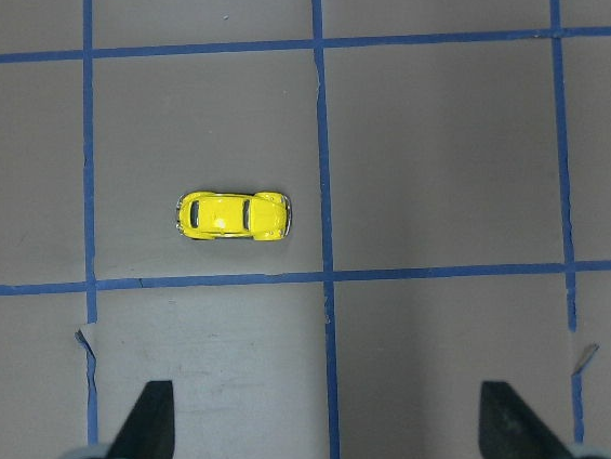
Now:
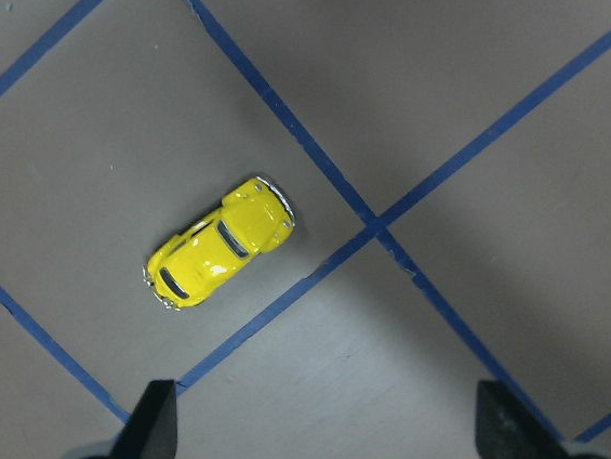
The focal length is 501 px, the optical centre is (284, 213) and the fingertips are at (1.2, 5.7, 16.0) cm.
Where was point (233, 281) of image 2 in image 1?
[224, 243]
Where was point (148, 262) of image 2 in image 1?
[187, 195]
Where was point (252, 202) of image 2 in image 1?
[272, 205]
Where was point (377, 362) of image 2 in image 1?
[266, 361]
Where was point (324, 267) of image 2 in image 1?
[281, 277]
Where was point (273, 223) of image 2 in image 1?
[274, 223]
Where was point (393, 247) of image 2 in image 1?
[329, 295]
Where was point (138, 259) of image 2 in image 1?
[181, 190]
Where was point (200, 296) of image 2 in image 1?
[202, 233]
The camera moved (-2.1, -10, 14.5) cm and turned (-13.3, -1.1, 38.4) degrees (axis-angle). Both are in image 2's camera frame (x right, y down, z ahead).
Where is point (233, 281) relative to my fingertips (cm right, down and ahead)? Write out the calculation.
Same point in image 1: (224, 243)
Lens distortion: small
With the camera's turn undone = (224, 243) rotated by (13.3, 1.1, -38.4) degrees = (227, 163)
Shift in y = 163 - 281 = -118 px
Pixels from centre = 163 - 213 = -50 px
Depth = (focal length * move down - pixels from centre * move ahead) / shift = (501 * (-10) - (-50) * 14.5) / (-118) = (-5010 - (-725)) / (-118) = -4285 / (-118) = 36.3 cm
Right of the camera = (x - centre x) * depth / focal length = (233 - 284) * 36.3 / 501 = -3.7 cm
Down from the camera = (y - centre y) * depth / focal length = (281 - 213) * 36.3 / 501 = 4.9 cm
From the fingertips = (right, down, depth) - fingertips = (-3.7, 4.9, 36.3) - (1.2, 5.7, 16.0) = (-4.9, -0.8, 20.3) cm
Would closing now pinch that exact spot? no
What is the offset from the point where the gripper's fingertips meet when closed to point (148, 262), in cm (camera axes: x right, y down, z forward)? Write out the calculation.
Same point in image 1: (187, 195)
Lens distortion: small
With the camera's turn undone = (187, 195) rotated by (13.3, 1.1, -38.4) degrees = (166, 148)
Shift in y = 148 - 262 = -114 px
Pixels from centre = 148 - 213 = -65 px
Depth = (focal length * move down - pixels from centre * move ahead) / shift = (501 * (-10) - (-65) * 14.5) / (-114) = (-5010 - (-942.5)) / (-114) = -4067.5 / (-114) = 35.7 cm
Right of the camera = (x - centre x) * depth / focal length = (148 - 284) * 35.7 / 501 = -9.7 cm
Down from the camera = (y - centre y) * depth / focal length = (262 - 213) * 35.7 / 501 = 3.5 cm
From the fingertips = (right, down, depth) - fingertips = (-9.7, 3.5, 35.7) - (1.2, 5.7, 16.0) = (-10.9, -2.2, 19.7) cm
Would closing now pinch that exact spot? no
